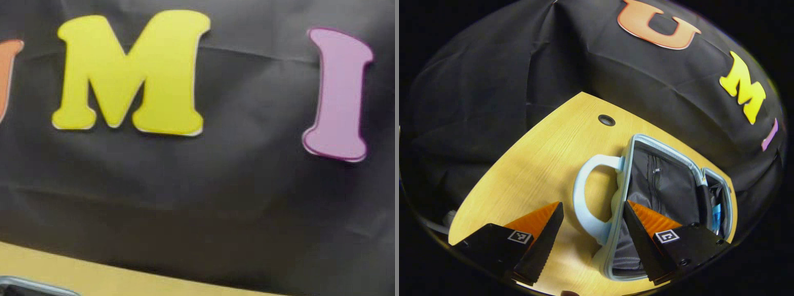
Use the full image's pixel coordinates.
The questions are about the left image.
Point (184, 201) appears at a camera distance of 74.5 cm.
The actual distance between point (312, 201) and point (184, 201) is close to 28.6 cm.
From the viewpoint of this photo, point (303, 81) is 68.1 cm away.
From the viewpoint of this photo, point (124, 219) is 77.0 cm away.
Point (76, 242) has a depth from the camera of 79.8 cm.
